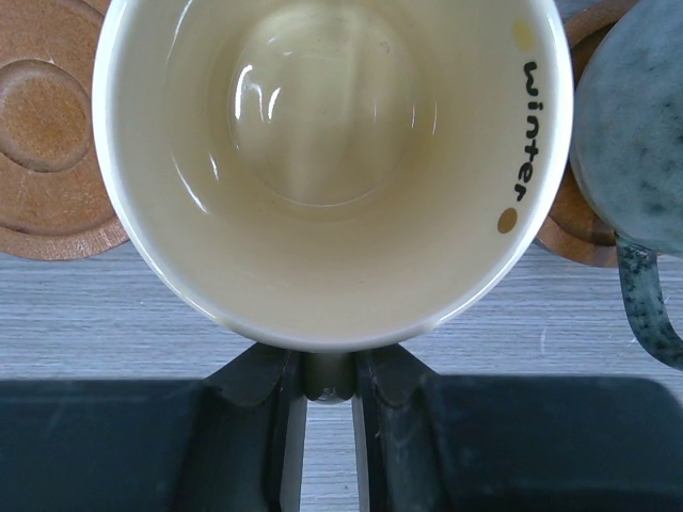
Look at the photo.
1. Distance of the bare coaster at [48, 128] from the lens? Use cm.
approx. 15.9 cm
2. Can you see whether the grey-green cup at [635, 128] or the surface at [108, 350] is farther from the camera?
the surface at [108, 350]
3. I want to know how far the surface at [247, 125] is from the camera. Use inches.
approx. 5.4 in
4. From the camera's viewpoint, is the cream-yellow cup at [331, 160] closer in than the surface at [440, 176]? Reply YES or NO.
NO
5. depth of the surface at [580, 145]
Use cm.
approx. 14.4 cm
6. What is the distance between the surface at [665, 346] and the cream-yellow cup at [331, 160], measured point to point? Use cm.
approx. 13.3 cm
